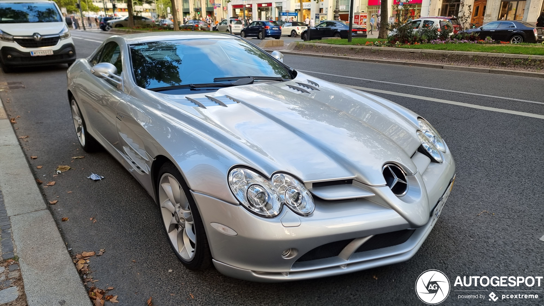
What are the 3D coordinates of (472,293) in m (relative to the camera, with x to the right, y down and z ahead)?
(1.16, 0.81, 2.24)

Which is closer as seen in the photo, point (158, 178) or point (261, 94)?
point (158, 178)

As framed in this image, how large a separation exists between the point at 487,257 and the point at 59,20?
12.8 metres

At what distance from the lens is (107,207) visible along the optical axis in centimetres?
337

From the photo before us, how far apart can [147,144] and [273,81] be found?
1.44 metres

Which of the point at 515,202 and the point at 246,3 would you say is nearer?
the point at 515,202

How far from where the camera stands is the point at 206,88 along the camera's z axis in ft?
10.6

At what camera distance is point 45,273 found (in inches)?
96.4

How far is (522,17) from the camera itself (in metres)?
30.6

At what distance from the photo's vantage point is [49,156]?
467 cm

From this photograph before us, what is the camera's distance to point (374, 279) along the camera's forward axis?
2346 mm

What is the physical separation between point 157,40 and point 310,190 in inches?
97.6

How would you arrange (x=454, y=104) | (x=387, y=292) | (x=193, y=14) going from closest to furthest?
(x=387, y=292) → (x=454, y=104) → (x=193, y=14)

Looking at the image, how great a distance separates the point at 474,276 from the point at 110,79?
3.23 meters

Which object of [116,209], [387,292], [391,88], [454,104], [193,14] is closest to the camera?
[387,292]

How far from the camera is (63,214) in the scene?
329 cm

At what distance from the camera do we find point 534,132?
506 centimetres

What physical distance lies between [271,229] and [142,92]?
1.77 meters

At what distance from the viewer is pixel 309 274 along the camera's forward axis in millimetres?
2008

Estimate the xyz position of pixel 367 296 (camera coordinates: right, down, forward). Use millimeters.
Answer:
(546, 821, 2209)

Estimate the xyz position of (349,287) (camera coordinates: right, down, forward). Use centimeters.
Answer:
(46, 79, 229)

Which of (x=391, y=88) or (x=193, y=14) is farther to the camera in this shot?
(x=193, y=14)

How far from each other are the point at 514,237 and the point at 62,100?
7852 mm
